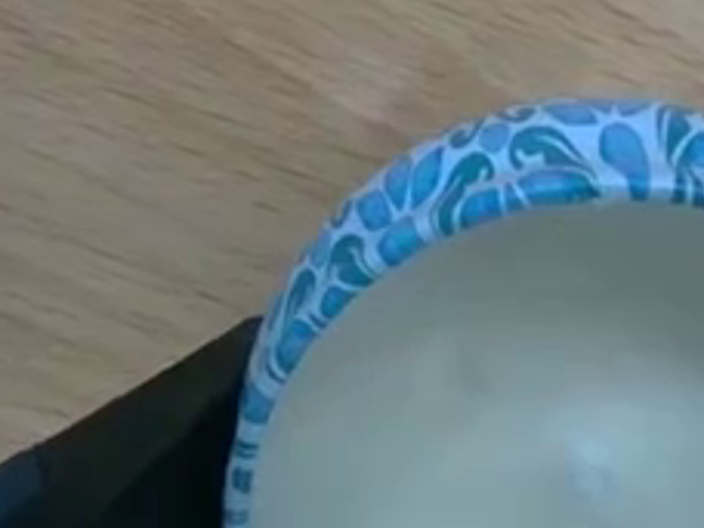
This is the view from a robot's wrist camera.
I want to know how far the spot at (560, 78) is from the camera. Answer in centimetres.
Estimated at 9.8 cm.
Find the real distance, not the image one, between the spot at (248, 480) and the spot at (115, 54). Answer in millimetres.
Around 48 mm, point to point.
